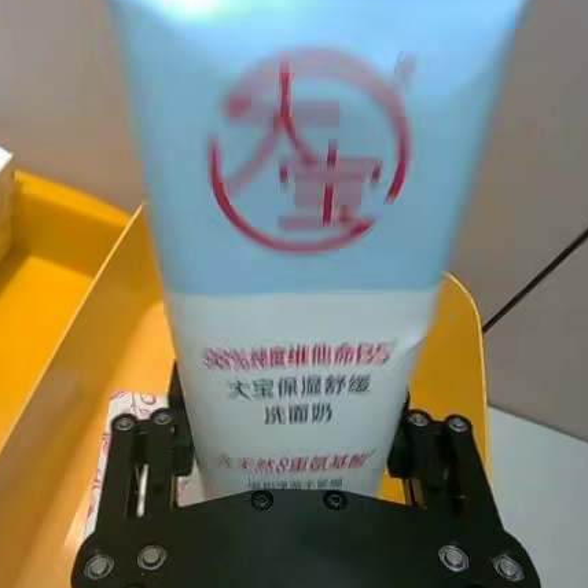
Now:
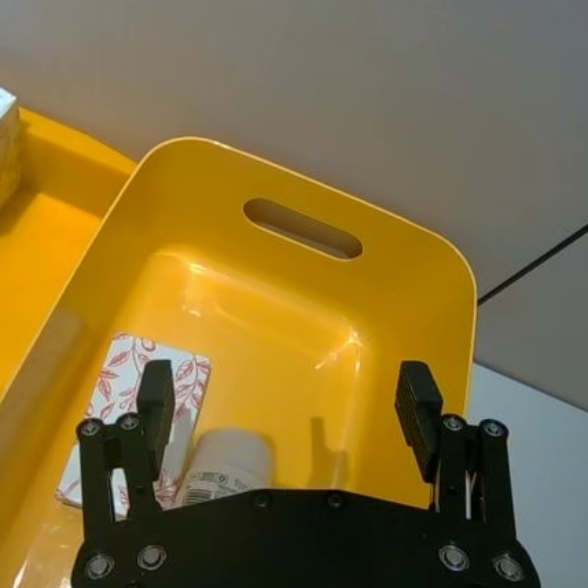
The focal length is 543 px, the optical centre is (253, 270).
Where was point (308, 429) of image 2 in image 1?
hidden
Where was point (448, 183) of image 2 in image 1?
hidden
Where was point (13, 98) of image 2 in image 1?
[9, 155]
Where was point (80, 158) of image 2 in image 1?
[75, 214]
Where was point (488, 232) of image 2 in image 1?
[483, 257]
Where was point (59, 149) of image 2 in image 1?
[54, 206]
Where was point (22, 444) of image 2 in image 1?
[22, 506]
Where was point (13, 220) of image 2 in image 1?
[4, 283]
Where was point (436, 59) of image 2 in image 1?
hidden
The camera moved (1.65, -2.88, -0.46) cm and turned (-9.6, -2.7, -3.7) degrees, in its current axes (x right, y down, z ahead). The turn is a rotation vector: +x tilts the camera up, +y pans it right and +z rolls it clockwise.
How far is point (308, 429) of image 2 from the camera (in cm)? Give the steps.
Same point in image 1: hidden, so can't triangulate
Estimated depth ≈ 37.1 cm
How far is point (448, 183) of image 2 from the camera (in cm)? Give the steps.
Same point in image 1: hidden, so can't triangulate
Estimated depth ≈ 28.3 cm
